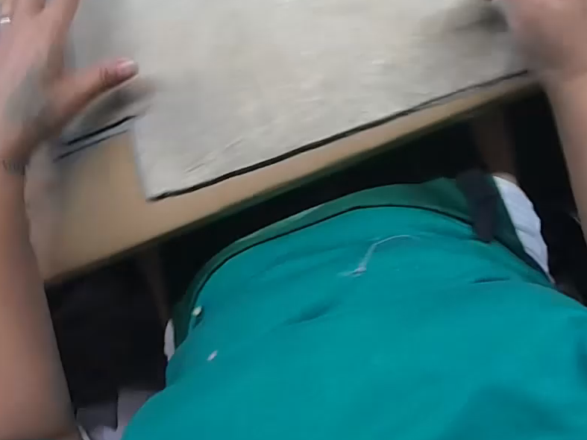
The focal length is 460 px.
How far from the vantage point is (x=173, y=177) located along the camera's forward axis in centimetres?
30.3

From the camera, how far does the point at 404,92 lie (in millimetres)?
291

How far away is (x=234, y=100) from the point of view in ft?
0.972

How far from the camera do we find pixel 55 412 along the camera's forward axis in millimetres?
254

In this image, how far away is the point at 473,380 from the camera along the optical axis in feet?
0.546

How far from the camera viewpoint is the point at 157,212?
30.6 centimetres

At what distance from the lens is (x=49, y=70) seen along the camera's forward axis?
227 millimetres

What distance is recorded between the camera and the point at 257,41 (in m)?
0.291

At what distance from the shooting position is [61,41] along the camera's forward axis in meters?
0.237

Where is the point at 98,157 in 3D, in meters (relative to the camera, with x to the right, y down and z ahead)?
(-0.140, -0.038, 0.304)
